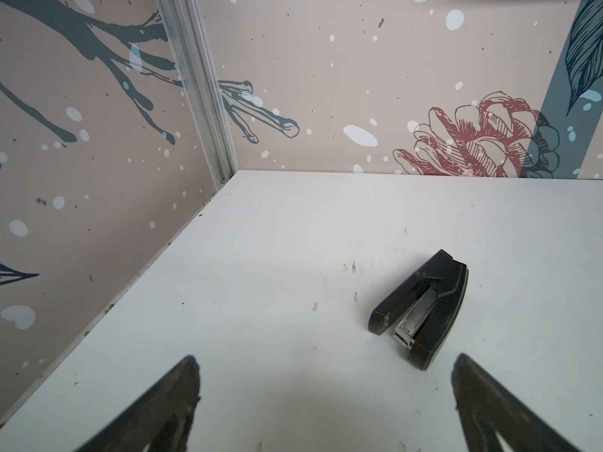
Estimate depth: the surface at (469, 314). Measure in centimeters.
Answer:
approximately 21.6 cm
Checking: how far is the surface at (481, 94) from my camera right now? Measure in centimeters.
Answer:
approximately 37.1 cm
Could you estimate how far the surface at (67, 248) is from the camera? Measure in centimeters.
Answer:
approximately 29.6 cm
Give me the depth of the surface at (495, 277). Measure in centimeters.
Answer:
approximately 24.1 cm
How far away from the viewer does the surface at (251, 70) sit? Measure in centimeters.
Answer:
approximately 43.5 cm
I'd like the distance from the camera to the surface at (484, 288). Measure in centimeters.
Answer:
approximately 23.3 cm
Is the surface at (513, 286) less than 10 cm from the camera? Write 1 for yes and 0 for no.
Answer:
0
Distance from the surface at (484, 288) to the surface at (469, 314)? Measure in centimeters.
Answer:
approximately 3.7 cm
